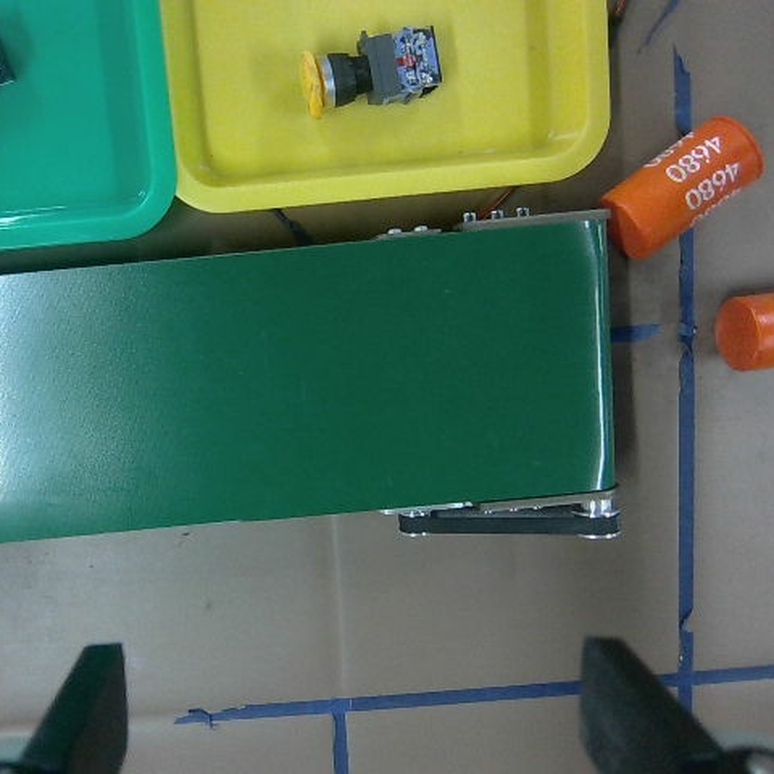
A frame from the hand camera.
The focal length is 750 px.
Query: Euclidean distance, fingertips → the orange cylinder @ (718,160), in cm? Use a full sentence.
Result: From the fingertips, the distance to the orange cylinder @ (718,160) comes to 39cm.
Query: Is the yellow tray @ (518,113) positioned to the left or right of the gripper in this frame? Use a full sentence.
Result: The yellow tray @ (518,113) lies to the gripper's right.
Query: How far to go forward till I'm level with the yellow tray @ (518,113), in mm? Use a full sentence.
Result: Looking down the gripper's axis, the fingertips are behind the yellow tray @ (518,113) by 315mm.
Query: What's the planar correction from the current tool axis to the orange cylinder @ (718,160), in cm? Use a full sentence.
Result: Aligning the claw with the orange cylinder @ (718,160) in the tool frame takes 23cm to the right and 16cm up.
